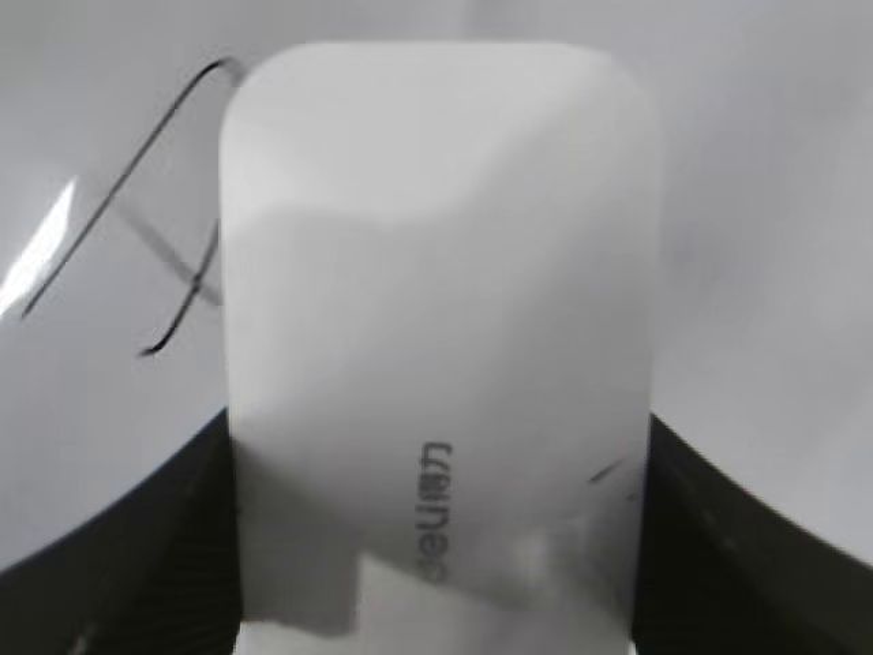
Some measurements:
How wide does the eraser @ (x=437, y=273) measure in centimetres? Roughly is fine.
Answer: 6
